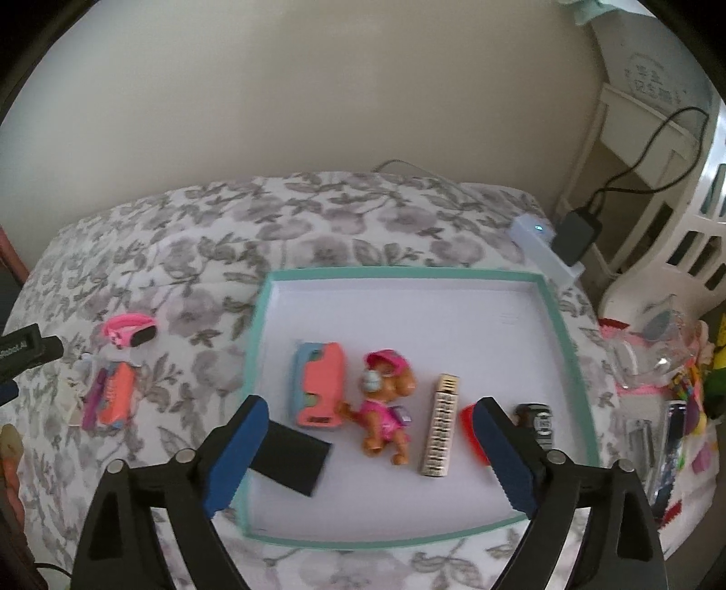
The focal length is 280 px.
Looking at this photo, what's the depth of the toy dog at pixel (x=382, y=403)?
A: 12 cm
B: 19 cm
B

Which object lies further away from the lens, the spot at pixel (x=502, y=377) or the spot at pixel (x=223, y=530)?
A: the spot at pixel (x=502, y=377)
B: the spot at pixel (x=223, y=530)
A

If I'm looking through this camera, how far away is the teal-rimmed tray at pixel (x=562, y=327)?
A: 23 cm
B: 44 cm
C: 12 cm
A

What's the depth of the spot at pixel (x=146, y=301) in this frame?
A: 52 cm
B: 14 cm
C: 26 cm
C

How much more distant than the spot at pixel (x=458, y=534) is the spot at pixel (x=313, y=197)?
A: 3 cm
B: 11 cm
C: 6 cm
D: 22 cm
D

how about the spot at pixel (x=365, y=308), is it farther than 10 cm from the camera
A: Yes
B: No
A

